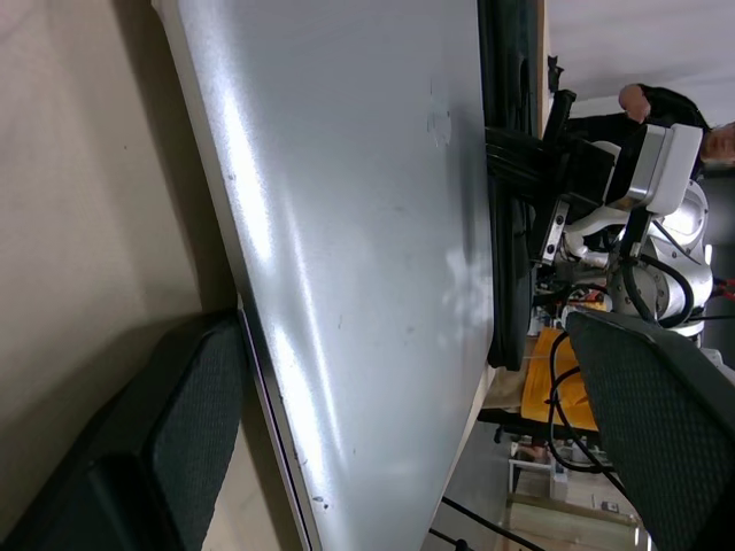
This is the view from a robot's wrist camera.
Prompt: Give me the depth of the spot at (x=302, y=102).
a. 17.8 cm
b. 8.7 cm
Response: b.

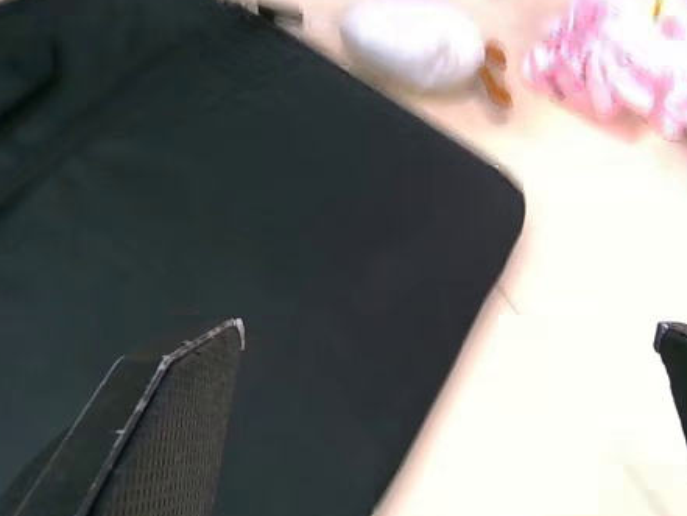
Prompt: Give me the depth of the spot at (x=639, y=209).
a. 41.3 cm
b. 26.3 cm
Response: a.

